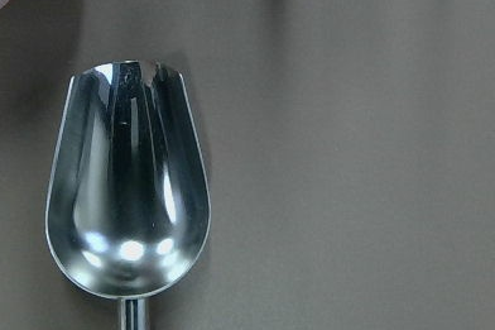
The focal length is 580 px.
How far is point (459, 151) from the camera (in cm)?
39.4
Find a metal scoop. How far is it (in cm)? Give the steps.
Pixel: (126, 206)
Opposite edges: (49, 247), (203, 247)
Apparent size = 203 - 49 = 154 px
True size ~ 9.2 cm
Depth = focal length * true size / apparent size = 580 * 9.2 / 154 = 34.6 cm
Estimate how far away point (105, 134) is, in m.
0.369
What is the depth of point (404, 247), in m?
0.393
